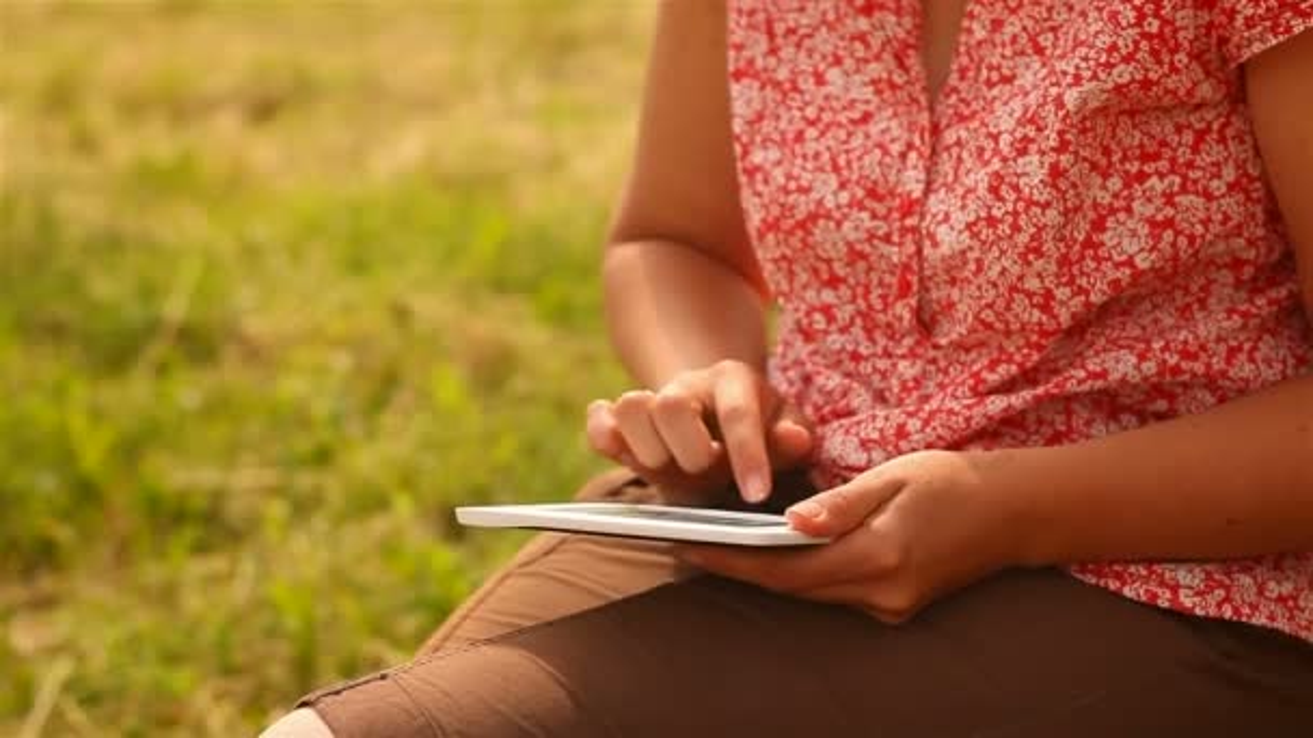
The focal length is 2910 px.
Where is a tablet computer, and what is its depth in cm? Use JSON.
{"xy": [642, 521], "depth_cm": 152.7}
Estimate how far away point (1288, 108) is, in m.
1.535
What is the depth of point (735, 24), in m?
1.768
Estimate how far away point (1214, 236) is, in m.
1.594
